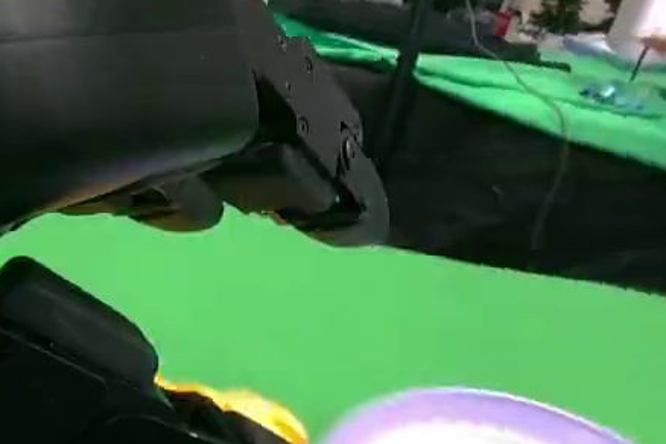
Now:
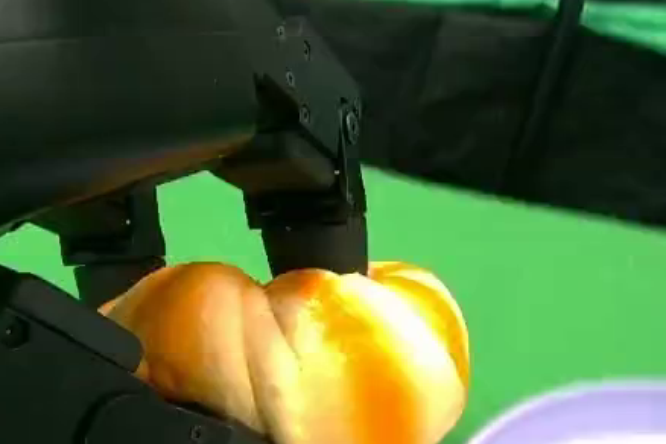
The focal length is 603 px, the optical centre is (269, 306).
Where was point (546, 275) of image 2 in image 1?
[382, 306]
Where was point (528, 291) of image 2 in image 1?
[369, 320]
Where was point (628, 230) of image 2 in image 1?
[444, 263]
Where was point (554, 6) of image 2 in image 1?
[394, 60]
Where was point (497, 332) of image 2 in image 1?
[347, 355]
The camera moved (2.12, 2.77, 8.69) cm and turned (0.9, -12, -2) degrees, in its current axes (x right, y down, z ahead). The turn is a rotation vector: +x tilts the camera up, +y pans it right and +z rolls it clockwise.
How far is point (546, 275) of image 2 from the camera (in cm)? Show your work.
Match in image 1: (382, 306)
Lens distortion: small
Without the rotation = (382, 306) rotated by (-0.9, 12, 2) degrees = (520, 322)
Disparity in y = 322 - 275 = 47 px
Pixels from centre = 322 - 306 = 16 px
Depth = (focal length * move down - pixels from centre * move ahead) / disparity = (603 * 2.77 - 16 * 8.69) / 47 = (1670.31 - 139.04) / 47 = 1531.27 / 47 = 32.6 cm
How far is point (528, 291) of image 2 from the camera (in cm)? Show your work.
Match in image 1: (369, 320)
Lens distortion: small
Without the rotation = (369, 320) rotated by (-0.9, 12, 2) degrees = (505, 337)
Disparity in y = 337 - 291 = 46 px
Pixels from centre = 337 - 306 = 31 px
Depth = (focal length * move down - pixels from centre * move ahead) / disparity = (603 * 2.77 - 31 * 8.69) / 46 = (1670.31 - 269.39) / 46 = 1400.92 / 46 = 30.5 cm
